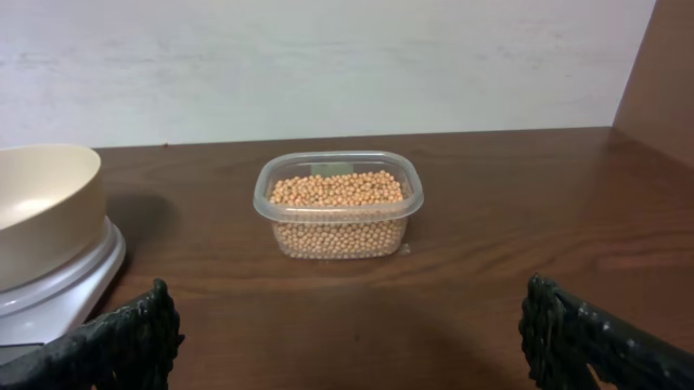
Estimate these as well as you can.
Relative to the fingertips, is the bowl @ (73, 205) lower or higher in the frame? The bowl @ (73, 205) is higher in the frame.
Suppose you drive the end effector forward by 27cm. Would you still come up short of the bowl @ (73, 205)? nope
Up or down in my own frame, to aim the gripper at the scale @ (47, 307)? For pointing at the scale @ (47, 307), the required vertical shift in the gripper's own frame is down.
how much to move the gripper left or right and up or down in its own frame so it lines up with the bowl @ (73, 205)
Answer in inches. To center the bowl @ (73, 205) on the tool axis, the gripper moves 8.3in left and 2.0in down.
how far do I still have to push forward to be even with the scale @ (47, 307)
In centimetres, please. The approach-axis offset between the TCP and the scale @ (47, 307) is 14.0cm.
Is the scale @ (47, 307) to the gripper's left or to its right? The scale @ (47, 307) lies to the gripper's left.
